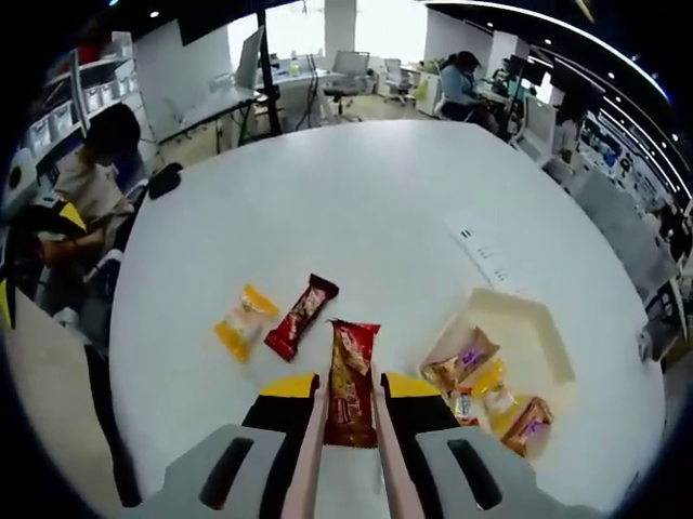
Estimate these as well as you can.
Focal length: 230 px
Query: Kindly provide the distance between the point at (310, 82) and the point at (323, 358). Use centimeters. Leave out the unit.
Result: 204.8
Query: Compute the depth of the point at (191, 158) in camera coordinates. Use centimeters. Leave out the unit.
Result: 214.8
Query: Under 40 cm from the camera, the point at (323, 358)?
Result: Yep.
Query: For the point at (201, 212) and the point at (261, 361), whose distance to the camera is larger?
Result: point at (201, 212)
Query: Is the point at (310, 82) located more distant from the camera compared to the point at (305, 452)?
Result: Yep.
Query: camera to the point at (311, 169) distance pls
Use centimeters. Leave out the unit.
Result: 41.5
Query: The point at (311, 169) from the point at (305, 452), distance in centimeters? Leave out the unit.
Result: 44.5
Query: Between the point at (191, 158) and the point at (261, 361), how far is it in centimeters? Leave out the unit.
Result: 312.1
